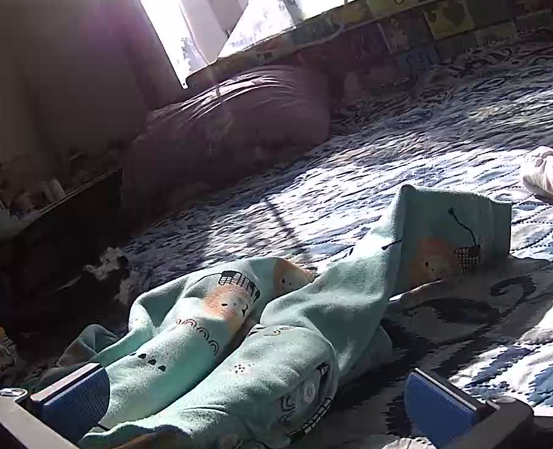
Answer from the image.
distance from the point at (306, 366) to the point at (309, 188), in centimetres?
71.1 cm
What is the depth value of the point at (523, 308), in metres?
0.288 m
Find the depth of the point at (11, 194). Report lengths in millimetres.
1824 mm
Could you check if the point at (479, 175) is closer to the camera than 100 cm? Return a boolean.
True
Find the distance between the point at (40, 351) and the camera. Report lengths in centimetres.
62.1 cm
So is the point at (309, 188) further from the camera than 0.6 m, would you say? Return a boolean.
True
